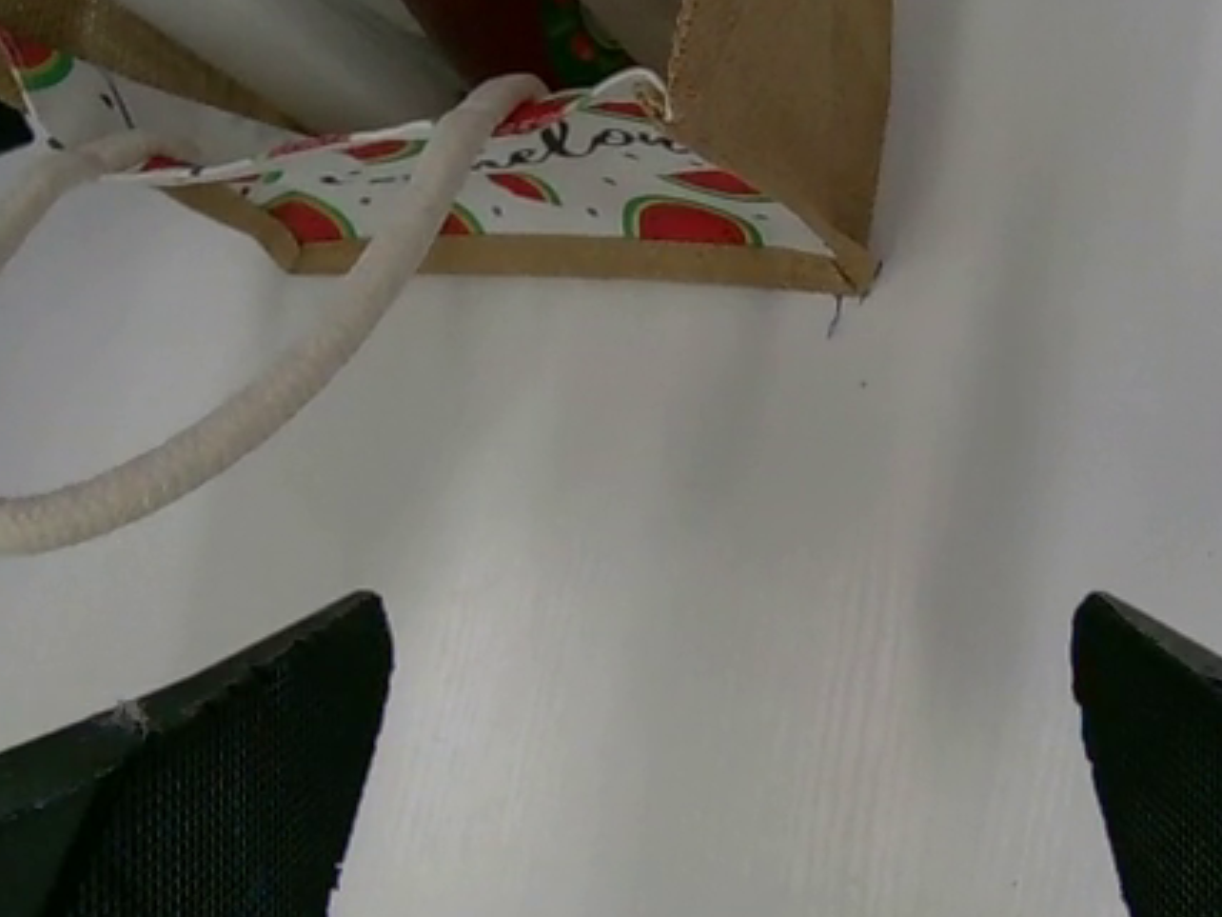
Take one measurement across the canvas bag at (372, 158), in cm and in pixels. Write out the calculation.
True span ~ 23.8 cm
Endpoints: (16, 193), (885, 108)
Span in the image = sqrt((885 - 16)**2 + (193 - 108)**2) = 873 px
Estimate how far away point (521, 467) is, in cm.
38.9
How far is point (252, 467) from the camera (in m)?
0.420
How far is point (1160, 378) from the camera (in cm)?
33.4
